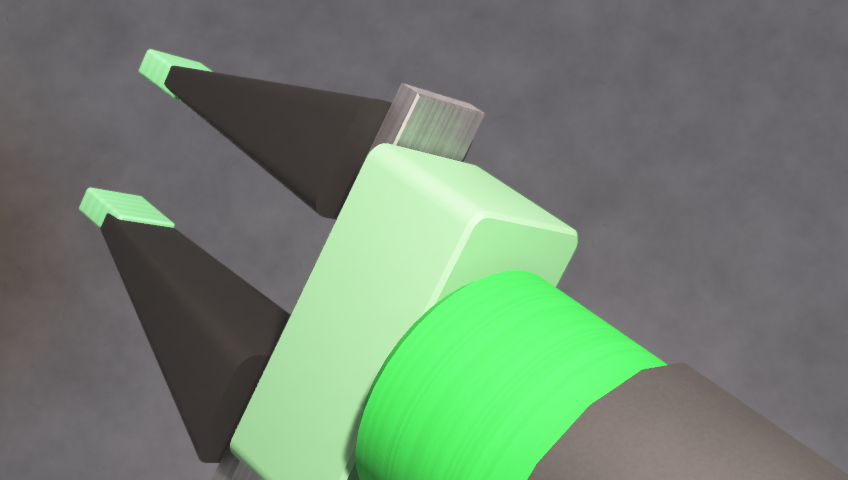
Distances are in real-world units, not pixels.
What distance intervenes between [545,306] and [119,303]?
48.29 inches

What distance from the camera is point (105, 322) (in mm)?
1456

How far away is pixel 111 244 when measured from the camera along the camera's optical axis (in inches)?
14.08

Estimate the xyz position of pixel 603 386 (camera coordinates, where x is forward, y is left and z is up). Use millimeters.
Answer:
(262, -32, -26)

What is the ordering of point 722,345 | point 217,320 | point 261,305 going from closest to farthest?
point 217,320 < point 261,305 < point 722,345

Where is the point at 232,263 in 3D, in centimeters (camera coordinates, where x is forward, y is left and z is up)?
(147.4, 19.3, -2.4)

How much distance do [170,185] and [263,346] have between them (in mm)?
1199

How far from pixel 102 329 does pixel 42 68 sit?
29.3 cm

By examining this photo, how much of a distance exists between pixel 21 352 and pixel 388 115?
3.984 ft

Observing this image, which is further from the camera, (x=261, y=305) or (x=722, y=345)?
(x=722, y=345)

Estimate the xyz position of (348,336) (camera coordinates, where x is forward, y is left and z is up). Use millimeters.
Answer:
(296, 15, -19)

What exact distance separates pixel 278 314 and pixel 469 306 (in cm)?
8.1

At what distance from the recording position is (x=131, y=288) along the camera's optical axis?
0.35 meters

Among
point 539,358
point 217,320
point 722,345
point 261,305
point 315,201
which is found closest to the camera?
point 539,358

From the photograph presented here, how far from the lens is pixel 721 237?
4.858ft

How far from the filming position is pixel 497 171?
150.2 cm

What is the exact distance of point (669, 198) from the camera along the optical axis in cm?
149.3

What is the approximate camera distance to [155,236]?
1.179 ft

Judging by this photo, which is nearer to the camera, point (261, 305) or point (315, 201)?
point (315, 201)

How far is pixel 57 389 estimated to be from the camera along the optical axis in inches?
56.52

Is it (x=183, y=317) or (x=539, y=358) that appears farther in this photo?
(x=183, y=317)

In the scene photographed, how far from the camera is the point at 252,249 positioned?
147.8 cm

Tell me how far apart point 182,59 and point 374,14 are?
120.5 centimetres
